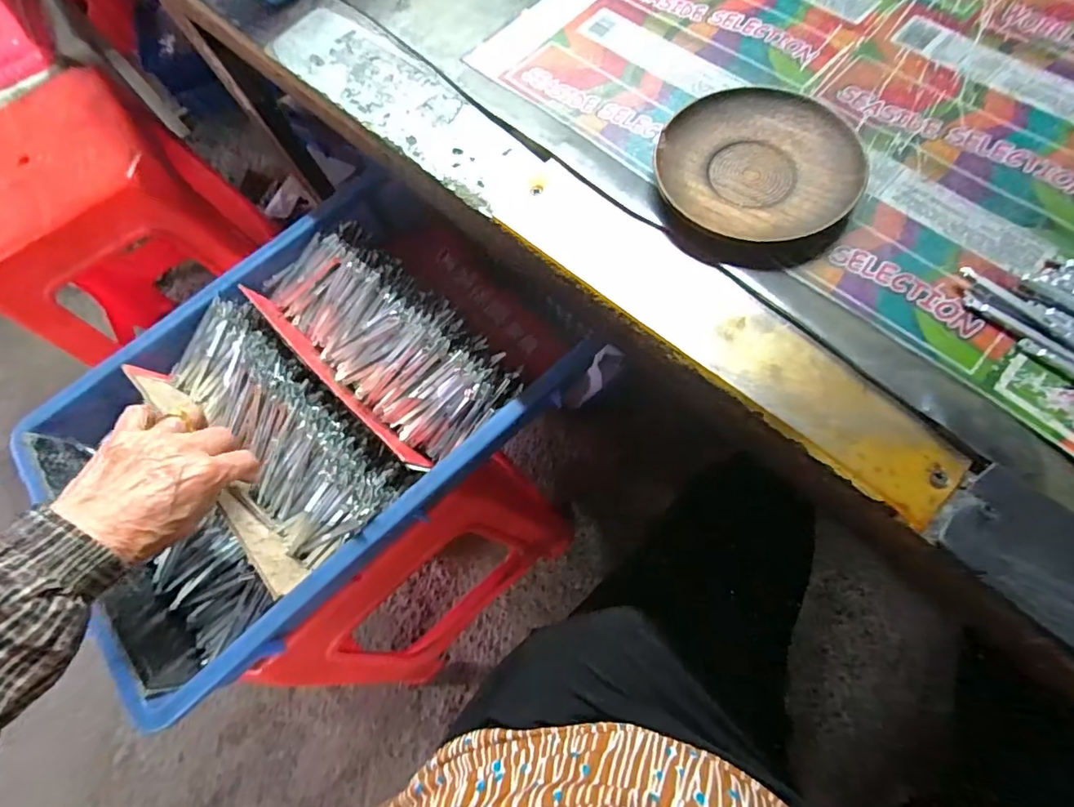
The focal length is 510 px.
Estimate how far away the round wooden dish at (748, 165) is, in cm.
30.5
